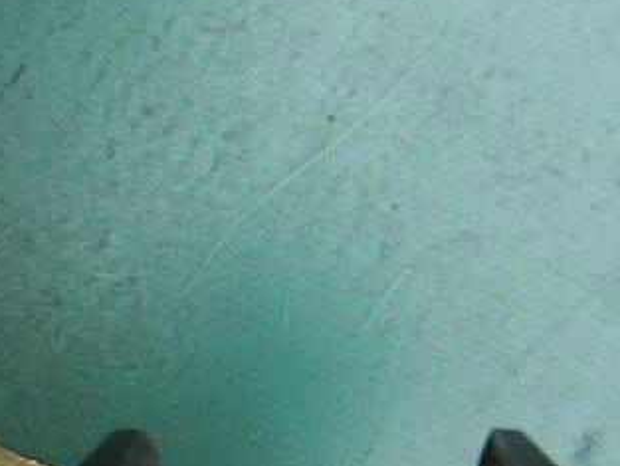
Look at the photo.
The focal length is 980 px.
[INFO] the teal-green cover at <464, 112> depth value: 0.284 m
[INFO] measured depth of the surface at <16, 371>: 0.275 m
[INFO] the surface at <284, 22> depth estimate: 0.282 m
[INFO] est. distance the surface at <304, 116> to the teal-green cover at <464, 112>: 0.047 m
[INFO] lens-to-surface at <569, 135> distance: 0.286 m
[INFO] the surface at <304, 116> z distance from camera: 0.282 m
